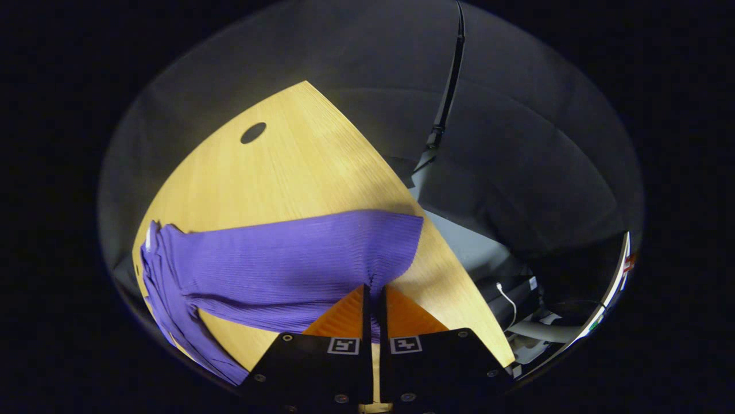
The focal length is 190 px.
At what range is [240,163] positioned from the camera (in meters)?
0.217

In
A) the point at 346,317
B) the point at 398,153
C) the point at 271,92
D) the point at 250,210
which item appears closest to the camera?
the point at 346,317

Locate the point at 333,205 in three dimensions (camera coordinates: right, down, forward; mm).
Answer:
(-35, -8, 177)

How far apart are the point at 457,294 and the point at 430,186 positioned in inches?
32.21

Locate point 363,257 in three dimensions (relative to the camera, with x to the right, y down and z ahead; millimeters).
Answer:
(-5, 42, 150)

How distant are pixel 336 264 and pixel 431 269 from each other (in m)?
0.082

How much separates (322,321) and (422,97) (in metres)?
0.525

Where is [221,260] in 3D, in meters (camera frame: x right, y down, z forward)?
(-0.175, 0.065, 0.161)

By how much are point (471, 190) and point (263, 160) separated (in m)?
0.768

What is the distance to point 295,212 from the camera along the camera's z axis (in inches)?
7.02

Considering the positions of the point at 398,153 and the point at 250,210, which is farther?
the point at 398,153

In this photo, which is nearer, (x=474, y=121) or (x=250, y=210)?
(x=250, y=210)

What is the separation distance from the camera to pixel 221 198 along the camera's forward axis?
0.645 ft

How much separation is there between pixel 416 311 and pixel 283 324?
124 mm

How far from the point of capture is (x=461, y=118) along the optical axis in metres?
0.465

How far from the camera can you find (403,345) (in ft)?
0.204

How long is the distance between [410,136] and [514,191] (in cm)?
44.7

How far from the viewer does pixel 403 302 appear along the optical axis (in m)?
0.114

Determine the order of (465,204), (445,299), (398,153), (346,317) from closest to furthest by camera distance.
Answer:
1. (346,317)
2. (445,299)
3. (398,153)
4. (465,204)

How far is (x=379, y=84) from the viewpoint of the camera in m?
0.333

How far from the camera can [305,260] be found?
0.515 ft

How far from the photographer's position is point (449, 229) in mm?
960

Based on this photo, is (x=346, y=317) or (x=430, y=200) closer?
(x=346, y=317)
